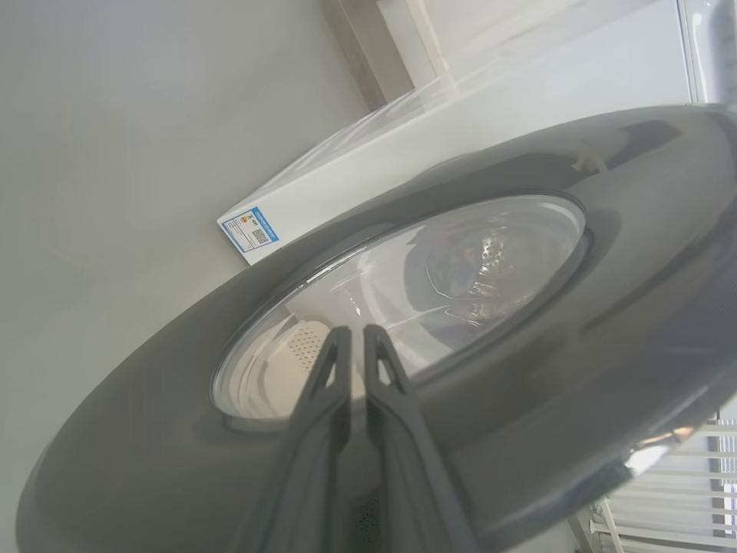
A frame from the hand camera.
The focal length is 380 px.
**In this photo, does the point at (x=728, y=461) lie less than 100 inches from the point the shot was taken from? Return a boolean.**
true

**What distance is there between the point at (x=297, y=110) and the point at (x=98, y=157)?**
20.9 inches

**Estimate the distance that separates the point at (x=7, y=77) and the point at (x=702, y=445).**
95.2 inches

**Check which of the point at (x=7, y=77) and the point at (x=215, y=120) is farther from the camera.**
the point at (x=215, y=120)

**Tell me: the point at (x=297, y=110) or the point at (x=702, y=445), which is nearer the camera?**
the point at (x=297, y=110)

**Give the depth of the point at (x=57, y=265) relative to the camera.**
19.9 inches

